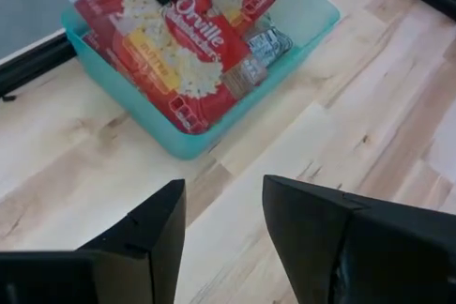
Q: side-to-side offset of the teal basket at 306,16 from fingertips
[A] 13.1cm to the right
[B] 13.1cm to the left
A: A
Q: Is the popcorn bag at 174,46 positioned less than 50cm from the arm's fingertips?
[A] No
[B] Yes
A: B
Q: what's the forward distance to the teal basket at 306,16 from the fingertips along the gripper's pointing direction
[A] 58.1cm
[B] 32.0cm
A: B
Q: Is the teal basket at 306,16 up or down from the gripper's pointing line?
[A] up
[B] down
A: A
